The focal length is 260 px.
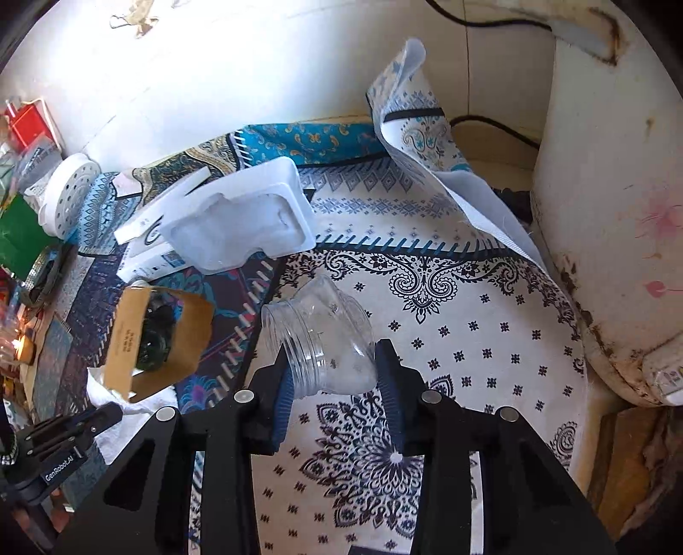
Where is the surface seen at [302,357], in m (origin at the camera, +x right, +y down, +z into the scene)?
(-0.014, 0.032, 0.109)

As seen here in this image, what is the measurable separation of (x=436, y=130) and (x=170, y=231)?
0.699 feet

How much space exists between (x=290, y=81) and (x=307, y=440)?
309 mm

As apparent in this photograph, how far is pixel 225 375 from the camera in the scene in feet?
0.545

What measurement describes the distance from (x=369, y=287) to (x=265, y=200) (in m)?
0.090

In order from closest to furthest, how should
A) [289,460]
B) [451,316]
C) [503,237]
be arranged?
[503,237] < [289,460] < [451,316]

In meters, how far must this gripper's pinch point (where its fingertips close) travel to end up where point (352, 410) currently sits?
0.039

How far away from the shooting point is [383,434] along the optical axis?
127mm

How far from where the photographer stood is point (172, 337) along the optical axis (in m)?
0.179

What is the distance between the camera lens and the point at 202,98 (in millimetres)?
236

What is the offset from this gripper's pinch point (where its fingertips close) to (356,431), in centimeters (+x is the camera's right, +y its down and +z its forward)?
(1.2, 4.7, 0.2)

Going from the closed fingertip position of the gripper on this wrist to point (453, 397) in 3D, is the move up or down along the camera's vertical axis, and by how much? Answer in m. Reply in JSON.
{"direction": "down", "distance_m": 0.028}

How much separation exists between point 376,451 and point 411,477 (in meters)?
0.026

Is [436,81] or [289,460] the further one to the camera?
[436,81]

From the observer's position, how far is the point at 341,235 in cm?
20.7

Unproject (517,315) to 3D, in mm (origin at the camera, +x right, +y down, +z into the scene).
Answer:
(119, 21, 140)

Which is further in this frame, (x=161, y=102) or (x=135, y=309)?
(x=161, y=102)

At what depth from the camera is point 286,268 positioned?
0.665 feet

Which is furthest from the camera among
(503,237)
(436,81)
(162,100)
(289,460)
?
(162,100)

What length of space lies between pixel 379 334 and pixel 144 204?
43.9 centimetres

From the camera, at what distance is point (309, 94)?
220 mm

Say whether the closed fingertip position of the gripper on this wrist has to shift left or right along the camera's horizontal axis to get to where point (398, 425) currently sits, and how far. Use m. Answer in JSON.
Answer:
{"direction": "right", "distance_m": 0.018}

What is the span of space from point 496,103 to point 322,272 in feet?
0.747

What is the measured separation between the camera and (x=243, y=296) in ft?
0.650

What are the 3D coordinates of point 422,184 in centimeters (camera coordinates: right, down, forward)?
(6.0, -6.6, 16.2)

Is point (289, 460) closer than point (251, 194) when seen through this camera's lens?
Yes

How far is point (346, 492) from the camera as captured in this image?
11.2cm
